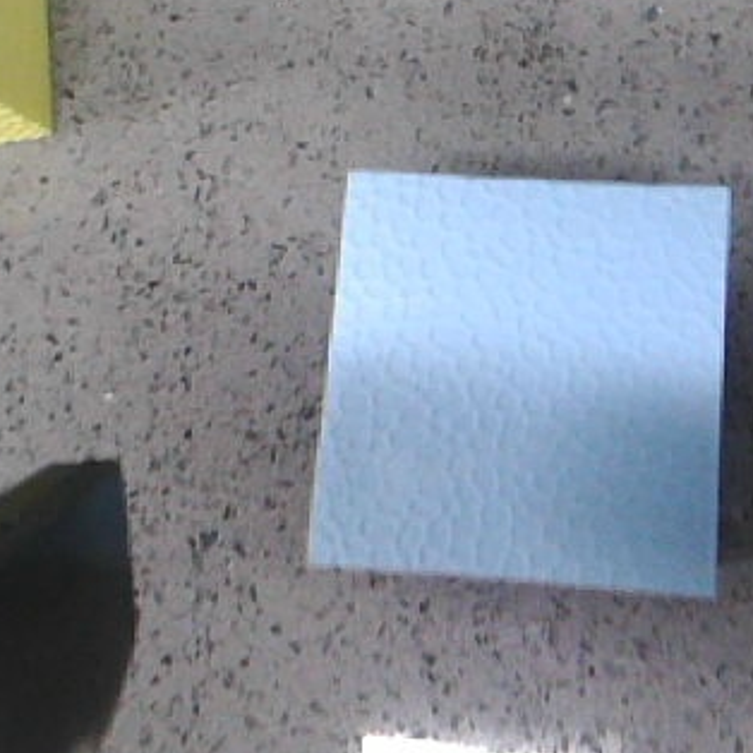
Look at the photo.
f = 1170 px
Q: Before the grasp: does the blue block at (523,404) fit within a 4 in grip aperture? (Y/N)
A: Y
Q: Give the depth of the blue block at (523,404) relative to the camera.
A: 6.9 in
